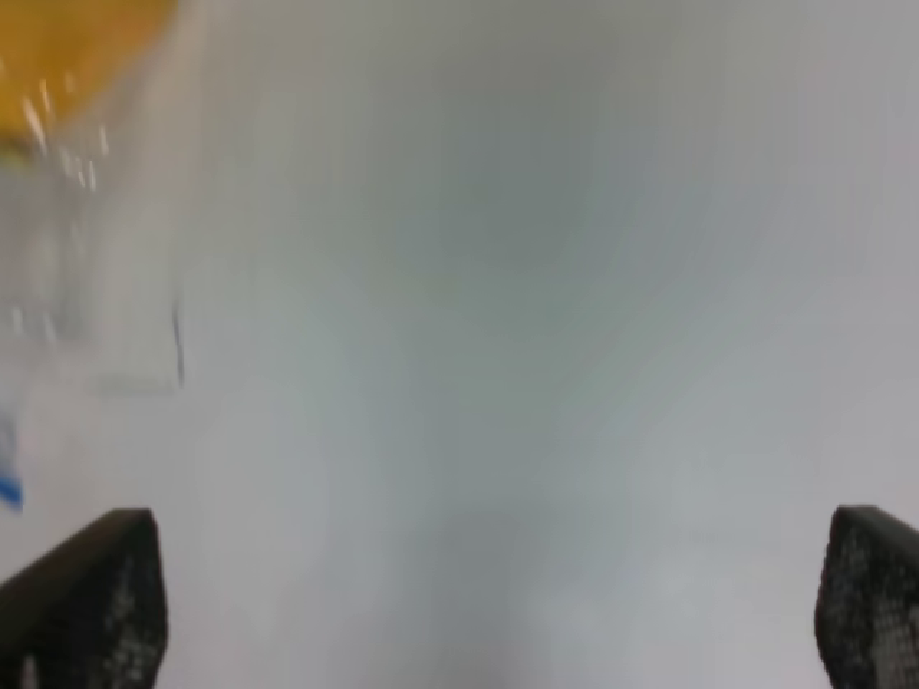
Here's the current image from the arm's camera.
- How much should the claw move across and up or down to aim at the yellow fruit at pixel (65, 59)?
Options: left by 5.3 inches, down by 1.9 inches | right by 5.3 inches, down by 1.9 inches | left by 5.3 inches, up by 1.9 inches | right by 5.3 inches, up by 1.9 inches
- left by 5.3 inches, up by 1.9 inches
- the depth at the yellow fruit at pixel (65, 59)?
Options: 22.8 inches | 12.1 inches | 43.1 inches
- 12.1 inches
